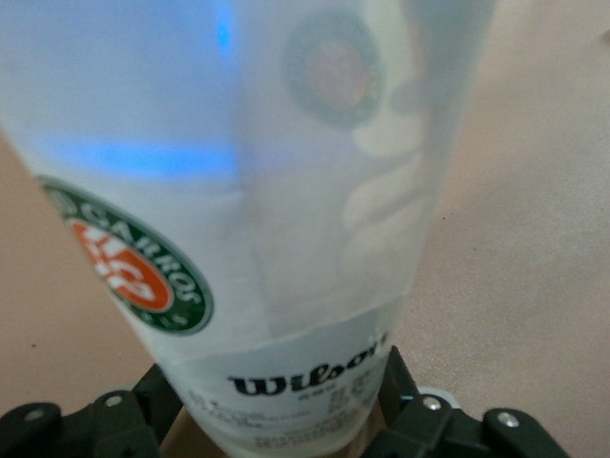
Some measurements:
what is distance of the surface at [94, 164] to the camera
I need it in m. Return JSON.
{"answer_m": 0.060}
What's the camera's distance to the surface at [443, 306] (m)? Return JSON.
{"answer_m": 0.183}
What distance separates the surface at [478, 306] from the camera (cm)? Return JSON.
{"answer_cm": 18.3}
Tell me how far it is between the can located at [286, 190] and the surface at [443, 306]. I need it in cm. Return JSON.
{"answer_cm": 14.1}
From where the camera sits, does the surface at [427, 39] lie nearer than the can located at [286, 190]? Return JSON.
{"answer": false}
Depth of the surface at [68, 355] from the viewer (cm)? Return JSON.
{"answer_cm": 17.0}
